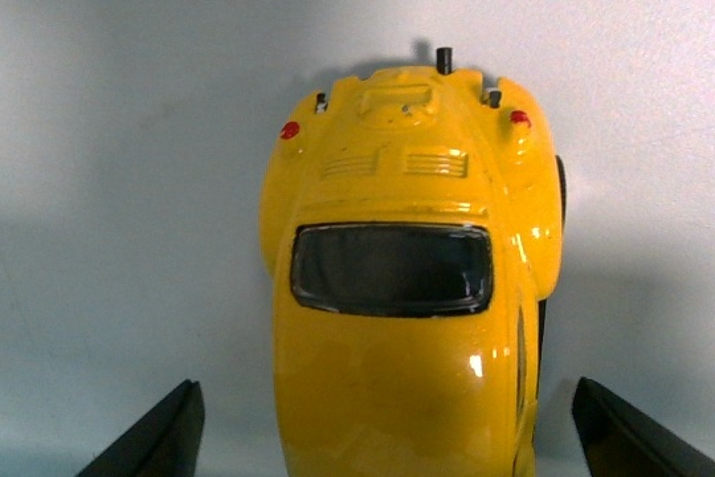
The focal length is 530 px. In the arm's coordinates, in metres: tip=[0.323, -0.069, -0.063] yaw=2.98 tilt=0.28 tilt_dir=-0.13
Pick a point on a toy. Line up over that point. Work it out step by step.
Toy: pixel (405, 346)
Where the gripper would land: (378, 384)
Offset right in the picture ≈ 0.007 m
Offset up in the picture ≈ 0.028 m
Picture right, in the arm's axes = (cos(yaw), sin(yaw)) = (cos(2.98), sin(2.98)) = (-0.987, 0.161)
Picture up, in the arm's axes = (-sin(yaw), cos(yaw)) = (-0.161, -0.987)
Move = offset right * picture right + offset up * picture up = 0.007 * (-0.987, 0.161) + 0.028 * (-0.161, -0.987) = (-0.011, -0.027) m
Target = tip + move = (0.323, -0.069) + (-0.011, -0.027) = (0.312, -0.096) m
Distance to move = sqrt((-0.011)^2 + (-0.027)^2) = 0.029 m
Lined up before moving (within 0.02 m)? 0.029 >= 0.02, so no
